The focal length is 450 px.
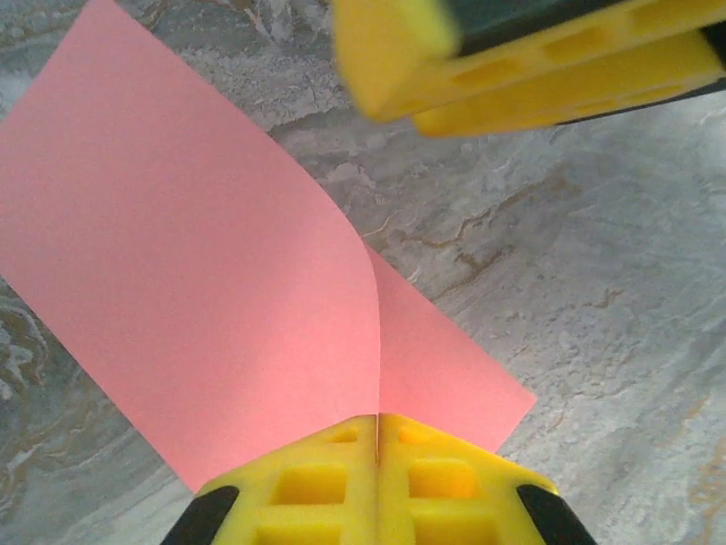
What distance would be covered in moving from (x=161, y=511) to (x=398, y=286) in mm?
106

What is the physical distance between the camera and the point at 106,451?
0.464 feet

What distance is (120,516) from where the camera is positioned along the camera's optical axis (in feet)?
0.449

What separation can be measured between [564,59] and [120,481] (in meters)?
0.163

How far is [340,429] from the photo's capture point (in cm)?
8.3

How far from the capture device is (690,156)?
18.5cm

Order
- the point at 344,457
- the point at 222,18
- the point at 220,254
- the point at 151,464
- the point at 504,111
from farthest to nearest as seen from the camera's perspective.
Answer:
the point at 222,18 > the point at 220,254 > the point at 151,464 > the point at 504,111 > the point at 344,457

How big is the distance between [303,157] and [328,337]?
0.235 ft

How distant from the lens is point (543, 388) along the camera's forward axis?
15.5 cm

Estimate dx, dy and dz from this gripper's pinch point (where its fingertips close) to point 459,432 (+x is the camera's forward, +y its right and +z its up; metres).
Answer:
(0.056, 0.029, -0.018)

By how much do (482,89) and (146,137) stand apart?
0.146 m

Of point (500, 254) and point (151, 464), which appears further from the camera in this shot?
point (500, 254)

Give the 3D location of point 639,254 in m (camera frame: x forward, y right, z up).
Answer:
(0.171, 0.105, 0.007)

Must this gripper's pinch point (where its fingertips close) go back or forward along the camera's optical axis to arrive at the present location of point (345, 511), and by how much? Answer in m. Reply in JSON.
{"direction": "back", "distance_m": 0.035}

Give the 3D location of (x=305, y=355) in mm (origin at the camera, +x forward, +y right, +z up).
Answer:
(154, -22, -28)

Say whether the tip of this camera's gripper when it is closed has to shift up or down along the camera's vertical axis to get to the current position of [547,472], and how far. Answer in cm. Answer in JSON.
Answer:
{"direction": "down", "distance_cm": 3.1}

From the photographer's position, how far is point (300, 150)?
176mm

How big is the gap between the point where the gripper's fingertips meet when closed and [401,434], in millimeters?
14

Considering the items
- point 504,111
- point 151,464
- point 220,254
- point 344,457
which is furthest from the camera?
point 220,254

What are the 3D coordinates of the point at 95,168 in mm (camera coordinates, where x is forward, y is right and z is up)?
(166, -103, 39)

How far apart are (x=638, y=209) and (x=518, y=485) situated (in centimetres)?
15.3

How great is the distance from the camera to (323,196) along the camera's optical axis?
0.559ft

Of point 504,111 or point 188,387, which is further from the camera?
point 188,387

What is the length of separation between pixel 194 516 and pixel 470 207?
0.143 meters

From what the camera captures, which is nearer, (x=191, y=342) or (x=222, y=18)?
(x=191, y=342)

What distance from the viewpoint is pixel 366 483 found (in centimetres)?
6.4

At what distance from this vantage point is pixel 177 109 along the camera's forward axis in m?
0.176
